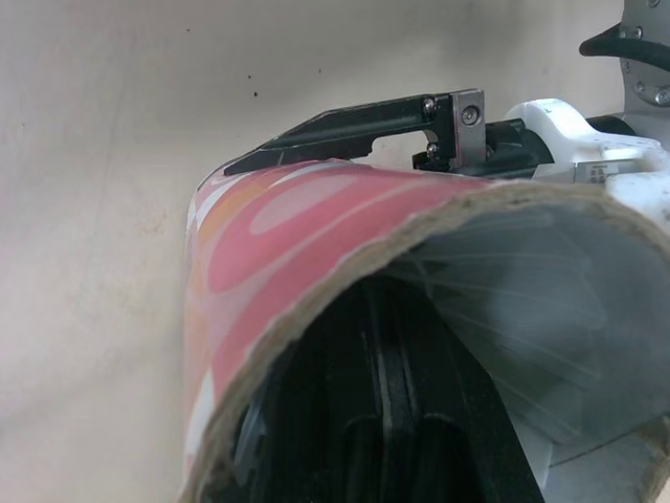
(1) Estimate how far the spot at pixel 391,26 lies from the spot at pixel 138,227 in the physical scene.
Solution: Approx. 148 millimeters
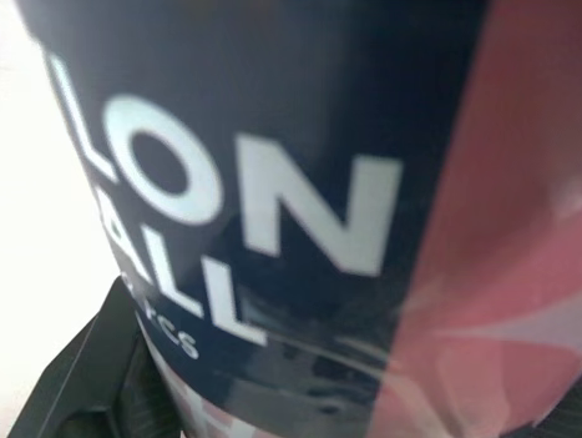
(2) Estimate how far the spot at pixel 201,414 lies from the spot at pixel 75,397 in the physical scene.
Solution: Approx. 15 millimeters
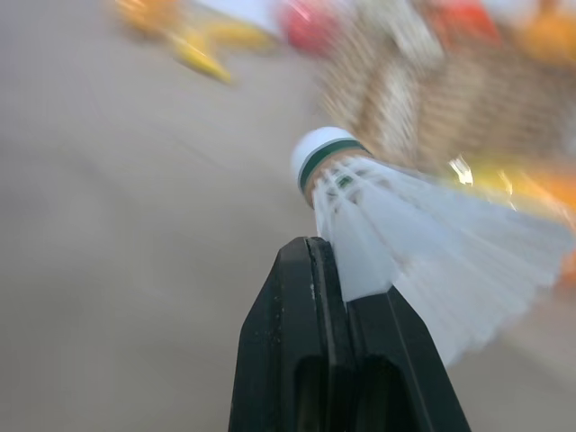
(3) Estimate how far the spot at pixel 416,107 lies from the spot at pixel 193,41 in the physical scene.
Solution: Approx. 248 millimeters
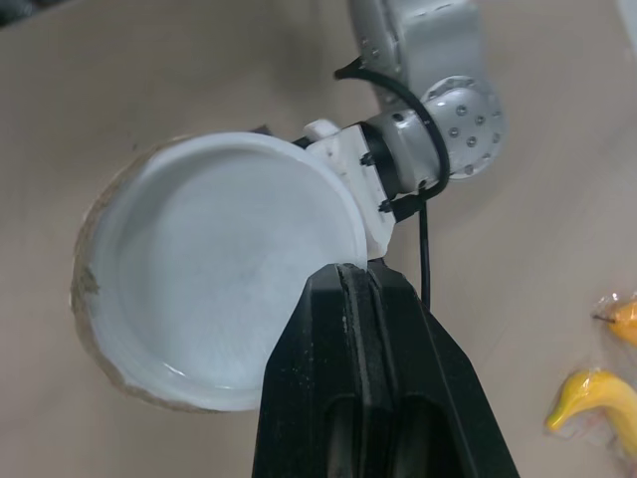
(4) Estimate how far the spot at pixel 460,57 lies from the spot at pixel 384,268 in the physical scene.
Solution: Approx. 160 millimeters
